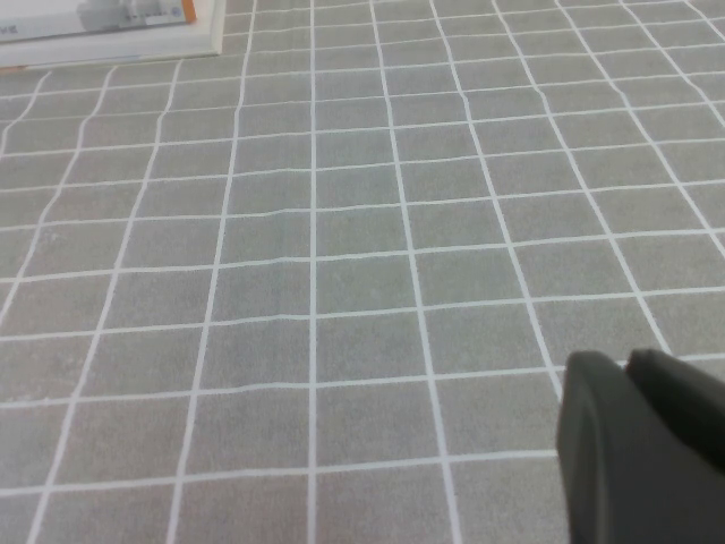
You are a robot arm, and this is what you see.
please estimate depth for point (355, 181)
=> 38.0 cm
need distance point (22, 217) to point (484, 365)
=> 26.1 cm
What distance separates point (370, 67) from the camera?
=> 47.7 cm
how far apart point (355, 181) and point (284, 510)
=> 19.7 cm
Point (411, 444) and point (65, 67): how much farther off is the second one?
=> 25.3 cm
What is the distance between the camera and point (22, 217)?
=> 37.4 cm
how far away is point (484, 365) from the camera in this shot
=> 27.9 cm
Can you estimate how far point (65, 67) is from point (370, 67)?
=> 22.6 cm
